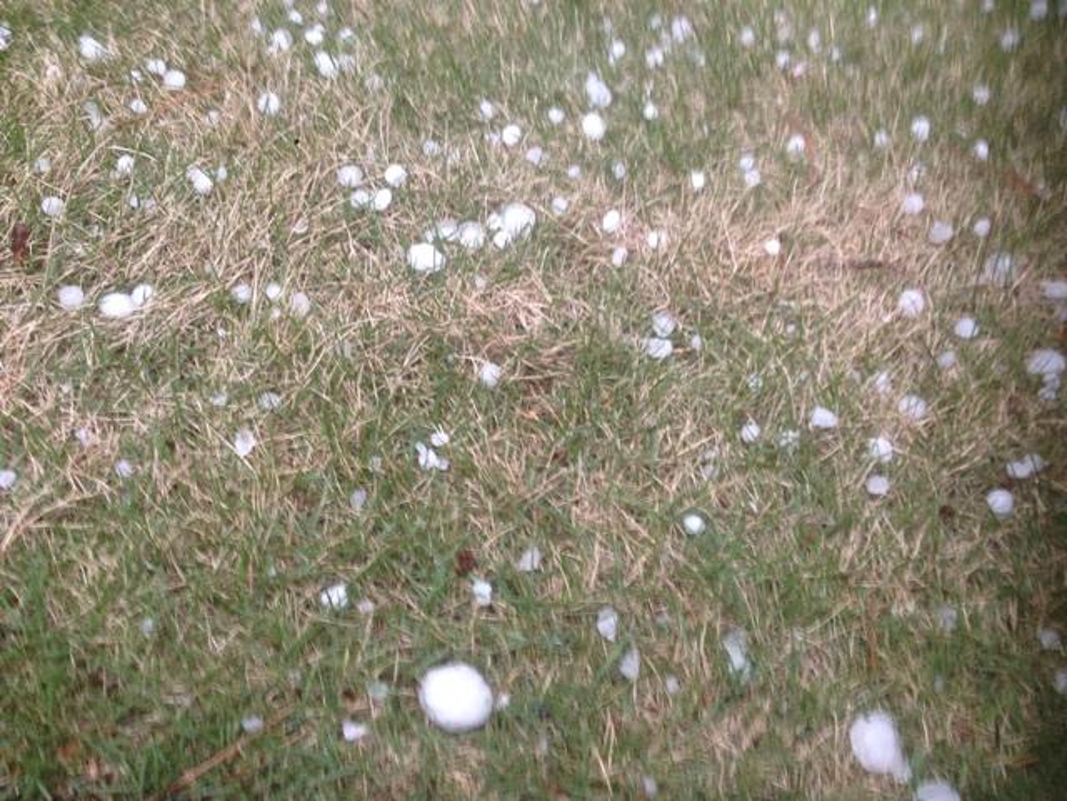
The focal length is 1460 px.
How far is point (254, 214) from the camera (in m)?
0.694
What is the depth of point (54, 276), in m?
0.661
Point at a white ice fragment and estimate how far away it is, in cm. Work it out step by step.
Position in the image: (455, 698)
Endpoints: (422, 678), (489, 715)
Size in the image = sqrt((489 - 422)^2 + (715 - 678)^2) = 77 px
Real size: about 2.9 cm
Distance = focal length * real size / size in the image = 1460 * 2.9 / 77 = 55.0 cm
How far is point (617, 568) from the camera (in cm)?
59.1
